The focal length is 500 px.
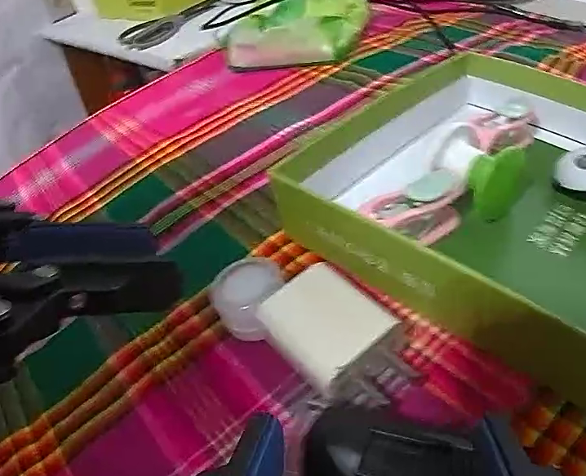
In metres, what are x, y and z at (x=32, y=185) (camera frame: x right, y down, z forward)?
(-0.191, -0.042, 0.332)

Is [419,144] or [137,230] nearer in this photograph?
[137,230]

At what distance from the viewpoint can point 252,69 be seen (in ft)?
1.248

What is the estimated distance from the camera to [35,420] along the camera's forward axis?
0.581 feet

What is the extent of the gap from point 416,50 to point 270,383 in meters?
0.286

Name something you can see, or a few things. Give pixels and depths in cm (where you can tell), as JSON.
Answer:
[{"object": "clear cap", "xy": [244, 299]}, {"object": "charger", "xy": [329, 332], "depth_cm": 15.3}]

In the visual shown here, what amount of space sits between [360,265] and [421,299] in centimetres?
2.8

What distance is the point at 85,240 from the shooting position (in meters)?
0.179

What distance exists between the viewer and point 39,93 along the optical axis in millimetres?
996

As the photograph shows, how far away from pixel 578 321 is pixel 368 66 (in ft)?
0.812

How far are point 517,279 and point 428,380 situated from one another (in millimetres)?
55

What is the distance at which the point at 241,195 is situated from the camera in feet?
0.830

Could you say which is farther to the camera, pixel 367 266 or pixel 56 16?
pixel 56 16

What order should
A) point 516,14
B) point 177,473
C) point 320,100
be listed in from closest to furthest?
point 177,473
point 320,100
point 516,14

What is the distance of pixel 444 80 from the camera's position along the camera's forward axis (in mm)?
252

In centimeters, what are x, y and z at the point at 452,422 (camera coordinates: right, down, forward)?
(4.8, 5.6, 14.1)

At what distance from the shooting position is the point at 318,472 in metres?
0.118

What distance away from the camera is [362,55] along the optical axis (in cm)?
36.0
